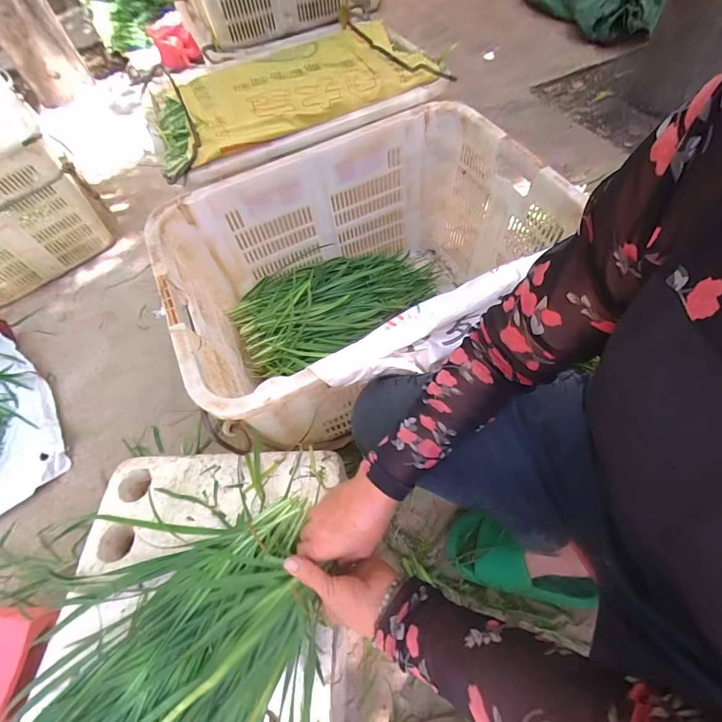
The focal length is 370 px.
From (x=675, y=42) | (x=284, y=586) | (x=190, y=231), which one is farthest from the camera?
(x=675, y=42)

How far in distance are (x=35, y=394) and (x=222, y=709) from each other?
0.85 meters

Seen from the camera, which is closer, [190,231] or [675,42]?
[190,231]

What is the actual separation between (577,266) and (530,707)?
0.30 metres

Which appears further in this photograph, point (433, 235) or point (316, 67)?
point (433, 235)

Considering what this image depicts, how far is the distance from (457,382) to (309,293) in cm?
56.1

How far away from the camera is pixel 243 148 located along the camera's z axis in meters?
0.73

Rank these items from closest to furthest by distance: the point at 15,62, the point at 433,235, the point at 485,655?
1. the point at 485,655
2. the point at 433,235
3. the point at 15,62

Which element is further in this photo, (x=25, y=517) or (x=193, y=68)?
(x=193, y=68)

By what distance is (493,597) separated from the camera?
65.0 cm

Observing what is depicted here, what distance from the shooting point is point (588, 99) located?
1442mm

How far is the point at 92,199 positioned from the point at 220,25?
1.843 feet

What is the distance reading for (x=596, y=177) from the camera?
3.844 feet

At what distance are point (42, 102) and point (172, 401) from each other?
1583 millimetres

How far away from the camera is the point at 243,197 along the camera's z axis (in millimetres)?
741

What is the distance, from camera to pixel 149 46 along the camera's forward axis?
1.56 meters

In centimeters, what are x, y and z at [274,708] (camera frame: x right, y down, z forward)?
(-9.6, 38.6, 41.4)

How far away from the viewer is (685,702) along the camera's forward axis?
0.702ft

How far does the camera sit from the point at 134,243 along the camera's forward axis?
1.14 metres

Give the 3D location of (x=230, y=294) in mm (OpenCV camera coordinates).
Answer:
(-301, -154, 862)

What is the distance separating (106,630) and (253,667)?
22.3cm

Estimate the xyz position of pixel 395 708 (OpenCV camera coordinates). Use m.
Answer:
(0.055, 0.548, 0.589)

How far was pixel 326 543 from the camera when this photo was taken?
0.39m
